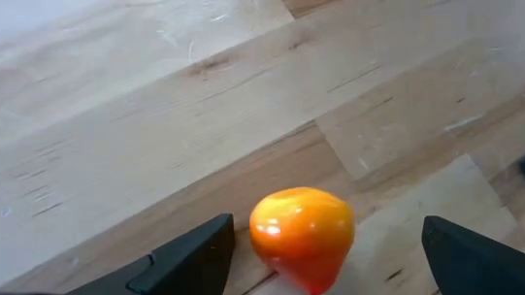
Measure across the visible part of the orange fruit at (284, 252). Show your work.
Physical span ≈ 2.9 cm
Opposite edges: (250, 239), (338, 274)
Span in pixels = √((338 − 250)² + (274 − 239)²) = 95 px
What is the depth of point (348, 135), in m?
0.124
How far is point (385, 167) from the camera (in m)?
0.123
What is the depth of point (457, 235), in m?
0.085
